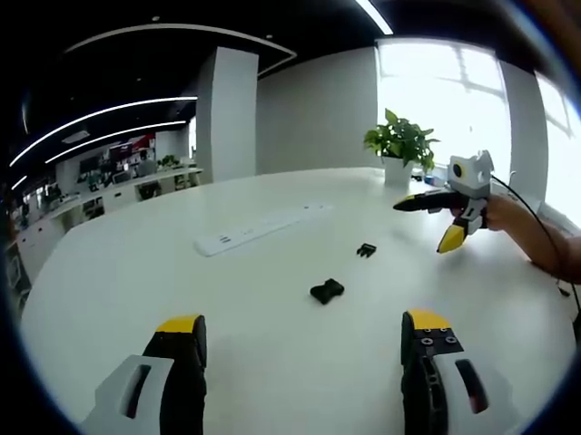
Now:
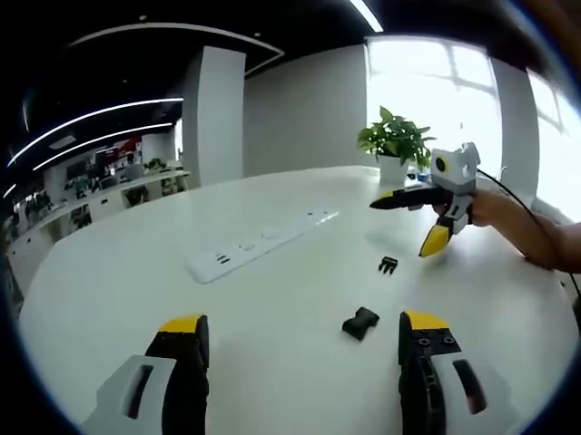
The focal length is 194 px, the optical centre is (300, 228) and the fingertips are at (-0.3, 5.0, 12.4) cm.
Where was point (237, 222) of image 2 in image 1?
[242, 211]
